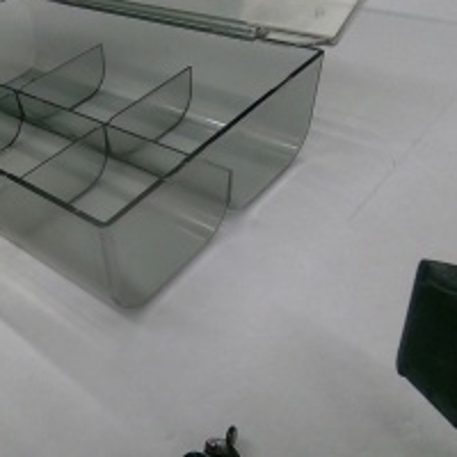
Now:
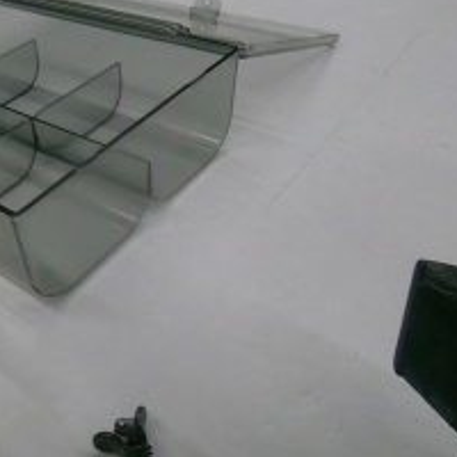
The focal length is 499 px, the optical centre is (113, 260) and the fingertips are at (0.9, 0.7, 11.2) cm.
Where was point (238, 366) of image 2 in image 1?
[331, 387]
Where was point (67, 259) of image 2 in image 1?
[145, 270]
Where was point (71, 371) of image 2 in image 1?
[153, 386]
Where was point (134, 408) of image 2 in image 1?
[224, 428]
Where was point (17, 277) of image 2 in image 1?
[96, 287]
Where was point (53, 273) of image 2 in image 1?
[132, 284]
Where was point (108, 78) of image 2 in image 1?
[179, 83]
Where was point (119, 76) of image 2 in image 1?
[190, 80]
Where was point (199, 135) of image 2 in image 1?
[279, 143]
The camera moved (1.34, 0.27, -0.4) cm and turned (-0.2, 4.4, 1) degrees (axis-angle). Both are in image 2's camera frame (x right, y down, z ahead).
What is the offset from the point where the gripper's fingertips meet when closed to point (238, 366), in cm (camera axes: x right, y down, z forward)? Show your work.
In image 1: (331, 387)
Lens distortion: small
With the camera's turn undone = (331, 387) rotated by (0.2, -4.4, -1) degrees = (289, 378)
Disparity in x = 289 − 238 = 51 px
Pixels from centre = 289 − 113 = 176 px
Depth = (focal length × move right − pixels from centre × move ahead) ÷ disparity = (499 × 1.34 − 176 × (-0.4)) ÷ 51 = (668.66 − (-70.4)) ÷ 51 = 739.06 ÷ 51 = 14.5 cm
Right of the camera = (x − centre x) × depth ÷ focal length = (238 − 113) × 14.5 ÷ 499 = 3.6 cm
Down from the camera = (y − centre y) × depth ÷ focal length = (366 − 260) × 14.5 ÷ 499 = 3.1 cm
From the fingertips = (right, down, depth) − fingertips = (3.6, 3.1, 14.5) − (0.9, 0.7, 11.2) = (2.7, 2.4, 3.3) cm
Would the fingertips close on that exact spot? no
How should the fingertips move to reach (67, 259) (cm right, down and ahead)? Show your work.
In image 1: (145, 270)
Lens distortion: small
With the camera's turn undone = (145, 270) rotated by (0.2, -4.4, -1) degrees = (107, 268)
Disparity in x = 107 − 67 = 40 px
Pixels from centre = 107 − 113 = -6 px
Depth = (focal length × move right − pixels from centre × move ahead) ÷ disparity = (499 × 1.34 − (-6) × (-0.4)) ÷ 40 = (668.66 − 2.4) ÷ 40 = 666.26 ÷ 40 = 16.7 cm
Right of the camera = (x − centre x) × depth ÷ focal length = (67 − 113) × 16.7 ÷ 499 = -1.5 cm
Down from the camera = (y − centre y) × depth ÷ focal length = (259 − 260) × 16.7 ÷ 499 = 0.0 cm
From the fingertips = (right, down, depth) − fingertips = (-1.5, 0.0, 16.7) − (0.9, 0.7, 11.2) = (-2.4, -0.7, 5.5) cm
Would the fingertips close on that exact spot? no
